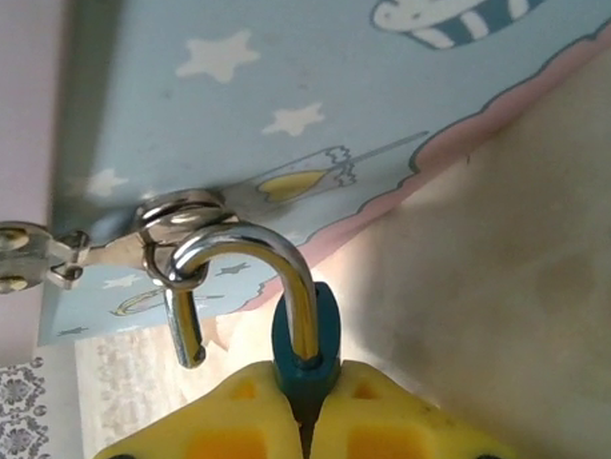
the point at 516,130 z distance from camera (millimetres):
73
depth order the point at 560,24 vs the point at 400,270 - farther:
point at 400,270
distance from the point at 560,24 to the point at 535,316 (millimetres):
39
